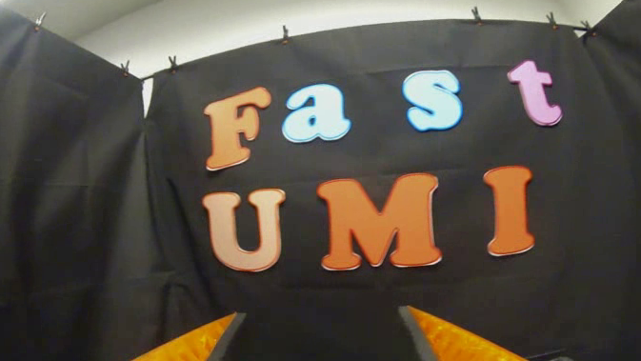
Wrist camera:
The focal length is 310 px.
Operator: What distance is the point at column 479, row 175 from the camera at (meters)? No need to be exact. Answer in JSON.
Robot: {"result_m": 0.94}
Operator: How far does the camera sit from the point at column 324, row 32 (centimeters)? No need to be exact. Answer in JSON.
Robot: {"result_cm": 127}
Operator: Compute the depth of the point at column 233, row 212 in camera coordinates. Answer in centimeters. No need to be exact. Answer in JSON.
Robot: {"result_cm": 114}
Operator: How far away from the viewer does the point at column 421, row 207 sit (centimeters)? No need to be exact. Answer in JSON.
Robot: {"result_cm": 96}
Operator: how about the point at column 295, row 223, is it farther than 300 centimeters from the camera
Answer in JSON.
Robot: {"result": false}
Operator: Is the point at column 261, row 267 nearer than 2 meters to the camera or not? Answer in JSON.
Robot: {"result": true}
